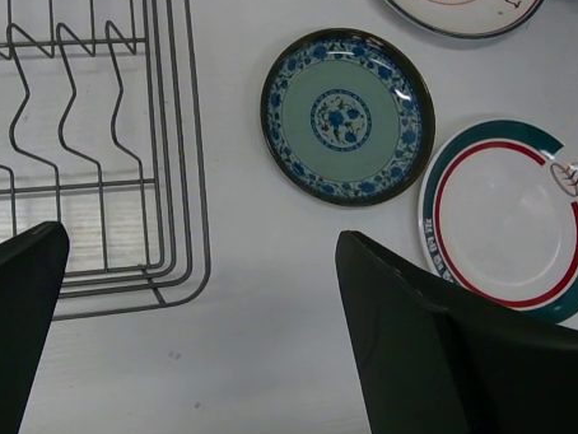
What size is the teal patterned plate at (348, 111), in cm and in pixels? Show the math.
Real span ≈ 14.9 cm
Edges: (348, 29), (348, 205)
Span in the image = 205 - 29 = 176 px
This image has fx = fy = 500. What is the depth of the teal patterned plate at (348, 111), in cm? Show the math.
Distance from the camera = focal length × real span / span in the image = 500 × 14.9 / 176 = 42.3 cm
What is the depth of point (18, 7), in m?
0.39
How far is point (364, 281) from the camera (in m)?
0.12
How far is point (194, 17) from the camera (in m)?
0.42
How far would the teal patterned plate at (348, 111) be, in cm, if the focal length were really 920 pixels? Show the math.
Distance from the camera = focal length × real span / span in the image = 920 × 14.9 / 176 = 77.9 cm
